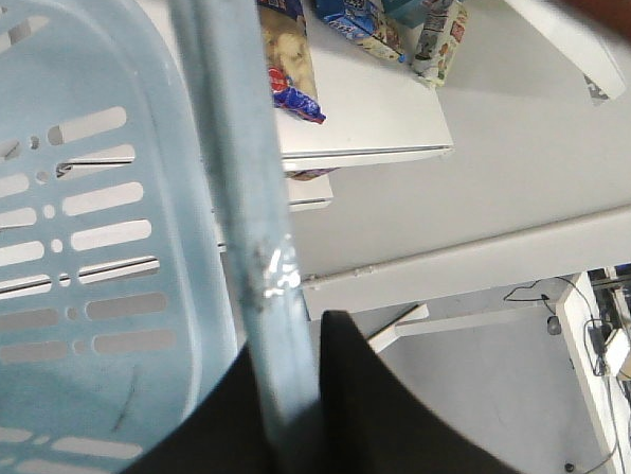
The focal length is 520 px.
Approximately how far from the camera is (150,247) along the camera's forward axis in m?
0.228

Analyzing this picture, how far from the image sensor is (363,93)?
2.652ft

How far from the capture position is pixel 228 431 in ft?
0.237

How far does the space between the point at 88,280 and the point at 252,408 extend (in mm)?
189

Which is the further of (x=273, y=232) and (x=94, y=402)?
(x=94, y=402)

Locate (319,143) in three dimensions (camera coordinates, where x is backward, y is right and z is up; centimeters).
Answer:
(-66.1, 0.5, 11.9)

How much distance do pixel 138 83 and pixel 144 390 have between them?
139 millimetres

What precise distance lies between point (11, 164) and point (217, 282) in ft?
0.381

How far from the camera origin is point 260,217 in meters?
0.078

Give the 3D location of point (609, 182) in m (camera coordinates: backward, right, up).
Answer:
(-1.043, 0.573, 0.106)

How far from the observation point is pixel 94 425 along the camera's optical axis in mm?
248

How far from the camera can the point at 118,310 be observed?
237mm

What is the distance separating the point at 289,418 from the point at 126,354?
7.40 inches

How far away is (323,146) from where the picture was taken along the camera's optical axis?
66.6 centimetres

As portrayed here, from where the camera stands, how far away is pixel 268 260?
7.9cm

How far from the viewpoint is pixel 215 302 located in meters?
0.228

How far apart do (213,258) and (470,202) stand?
2.933 ft

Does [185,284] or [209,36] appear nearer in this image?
[209,36]

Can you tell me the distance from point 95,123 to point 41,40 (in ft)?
0.125

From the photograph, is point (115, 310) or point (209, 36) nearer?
point (209, 36)

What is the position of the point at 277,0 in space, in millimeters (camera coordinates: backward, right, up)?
(-646, -47, 296)
